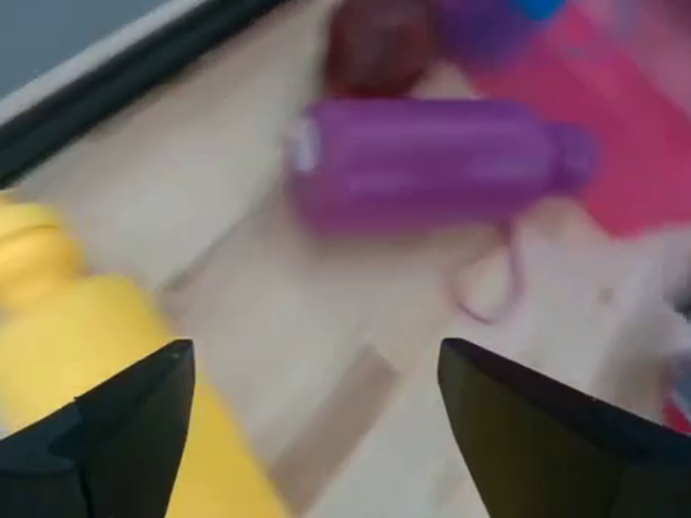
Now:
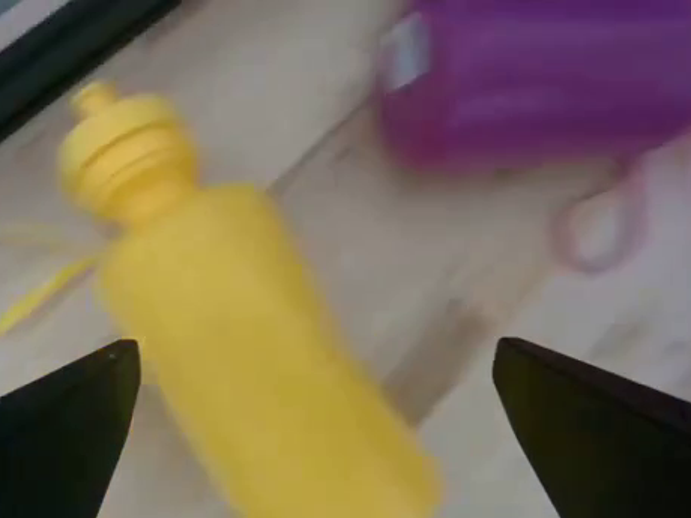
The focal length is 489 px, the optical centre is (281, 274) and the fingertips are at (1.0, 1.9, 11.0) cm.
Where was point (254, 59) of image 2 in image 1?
[185, 154]
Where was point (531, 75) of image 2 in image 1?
[403, 159]
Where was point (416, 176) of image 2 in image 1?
[324, 242]
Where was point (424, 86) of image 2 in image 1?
[320, 168]
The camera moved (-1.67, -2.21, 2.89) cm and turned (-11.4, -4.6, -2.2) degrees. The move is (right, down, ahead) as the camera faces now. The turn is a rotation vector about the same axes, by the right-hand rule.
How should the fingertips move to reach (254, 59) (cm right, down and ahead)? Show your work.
In image 1: (185, 154)
Lens distortion: small
Corrected for the turn = (185, 154) rotated by (11.4, 4.6, 2.2) degrees = (227, 43)
Shift in x = 227 - 254 = -27 px
Pixels from centre = 227 - 281 = -54 px
Depth = (focal length * move right - pixels from centre * move ahead) / shift = (489 * (-1.67) - (-54) * 2.89) / (-27) = (-816.63 - (-156.06)) / (-27) = -660.57 / (-27) = 24.5 cm
Right of the camera = (x - centre x) * depth / focal length = (254 - 281) * 24.5 / 489 = -1.4 cm
Down from the camera = (y - centre y) * depth / focal length = (59 - 274) * 24.5 / 489 = -10.8 cm
Offset = (right, down, depth) - fingertips = (-1.4, -10.8, 24.5) - (1.0, 1.9, 11.0) = (-2.4, -12.7, 13.5) cm
Is that point where the fingertips would close? no
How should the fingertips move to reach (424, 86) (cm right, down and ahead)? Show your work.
In image 1: (320, 168)
Lens distortion: small
Corrected for the turn = (320, 168) rotated by (11.4, 4.6, 2.2) degrees = (370, 61)
Shift in x = 370 - 424 = -54 px
Pixels from centre = 370 - 281 = 89 px
Depth = (focal length * move right - pixels from centre * move ahead) / shift = (489 * (-1.67) - 89 * 2.89) / (-54) = (-816.63 - 257.21) / (-54) = -1073.84 / (-54) = 19.9 cm
Right of the camera = (x - centre x) * depth / focal length = (424 - 281) * 19.9 / 489 = 5.8 cm
Down from the camera = (y - centre y) * depth / focal length = (86 - 274) * 19.9 / 489 = -7.7 cm
Offset = (right, down, depth) - fingertips = (5.8, -7.7, 19.9) - (1.0, 1.9, 11.0) = (4.8, -9.6, 8.9) cm
Is that point where the fingertips would close? no
